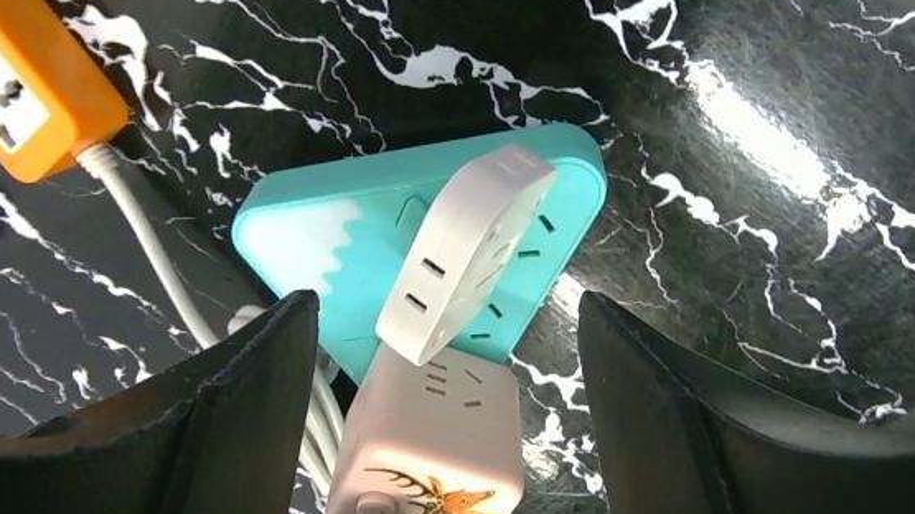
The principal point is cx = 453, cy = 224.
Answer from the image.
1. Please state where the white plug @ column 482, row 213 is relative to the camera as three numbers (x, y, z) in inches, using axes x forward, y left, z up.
(6.5, -0.3, 0.1)
